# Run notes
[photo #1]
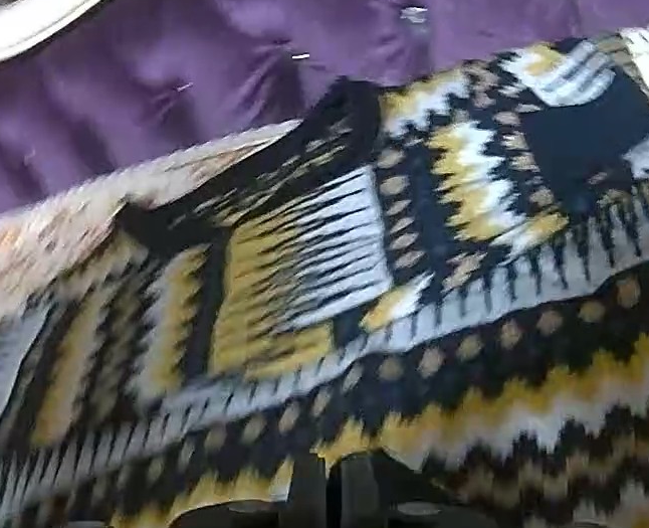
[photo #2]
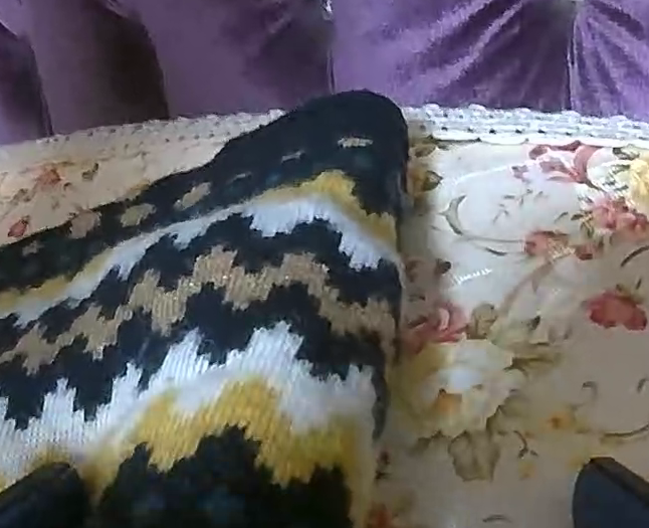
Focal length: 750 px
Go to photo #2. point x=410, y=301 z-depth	188 mm.
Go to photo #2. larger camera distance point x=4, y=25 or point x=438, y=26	Point x=4, y=25.
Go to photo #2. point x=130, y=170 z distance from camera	293 mm.
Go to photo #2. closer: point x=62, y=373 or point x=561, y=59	Point x=62, y=373.
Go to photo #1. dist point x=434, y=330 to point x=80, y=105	391 mm.
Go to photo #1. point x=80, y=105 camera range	566 mm.
